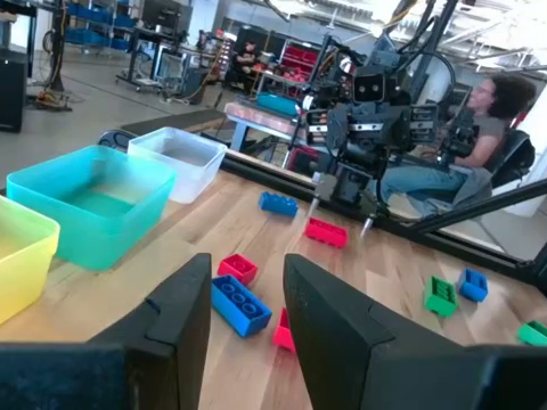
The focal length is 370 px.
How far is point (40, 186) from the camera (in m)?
0.404
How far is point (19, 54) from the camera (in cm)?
315.4
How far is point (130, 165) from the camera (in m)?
0.514
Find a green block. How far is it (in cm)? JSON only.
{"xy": [441, 302], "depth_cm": 46.7}
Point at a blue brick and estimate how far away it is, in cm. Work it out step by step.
Location: (238, 306)
Edge pixels: (226, 318), (249, 291)
Size in pixels = sqrt((249 - 226)^2 + (318 - 291)^2) = 35 px
True size ≈ 3.4 cm
Depth = focal length * true size / size in pixels = 370 * 3.4 / 35 = 35.9 cm
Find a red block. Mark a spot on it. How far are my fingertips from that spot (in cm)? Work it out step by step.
Where the fingertips would meet: pixel (254, 273), depth ≈ 11.0 cm
Red block: pixel (325, 232), depth ≈ 58.1 cm
Forward = object depth - fingertip depth = 58.1 - 11.0 = 47.1 cm
Right of the fingertips ≈ 15.5 cm
Down from the fingertips ≈ 1.9 cm
Straight-line distance = sqrt(forward^2 + right^2 + down^2) = sqrt(47.1^2 + 15.5^2 + 1.9^2) = 49.6 cm
